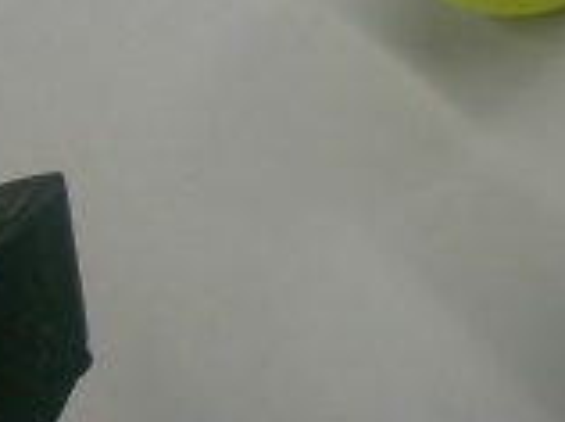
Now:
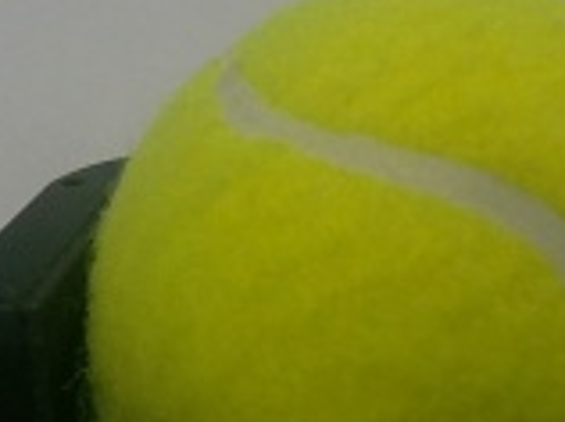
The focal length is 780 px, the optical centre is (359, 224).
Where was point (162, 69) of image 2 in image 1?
out of view
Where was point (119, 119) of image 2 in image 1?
out of view
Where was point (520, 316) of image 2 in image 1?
out of view
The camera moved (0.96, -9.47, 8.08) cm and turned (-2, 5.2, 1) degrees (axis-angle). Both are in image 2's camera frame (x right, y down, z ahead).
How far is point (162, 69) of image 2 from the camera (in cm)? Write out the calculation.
Same point in image 1: out of view, so can't triangulate
Depth: about 14.0 cm
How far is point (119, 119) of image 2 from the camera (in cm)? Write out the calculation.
Same point in image 1: out of view, so can't triangulate
Depth: about 13.8 cm
